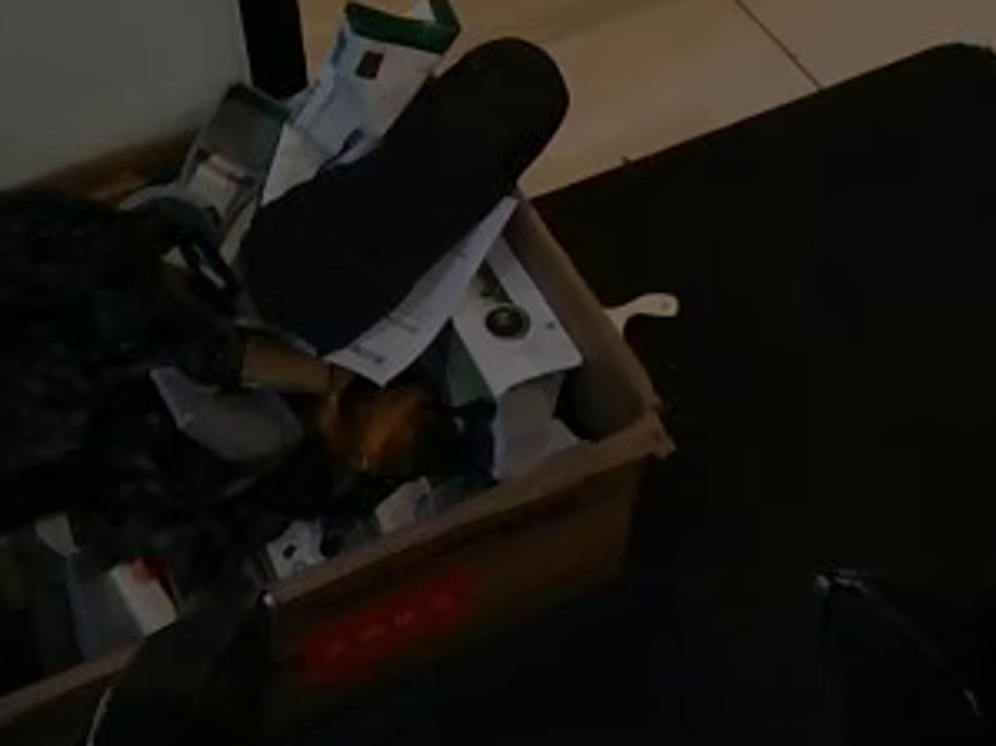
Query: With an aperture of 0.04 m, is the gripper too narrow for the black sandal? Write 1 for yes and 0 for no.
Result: 1
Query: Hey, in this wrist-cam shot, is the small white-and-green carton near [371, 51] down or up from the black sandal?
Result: Up
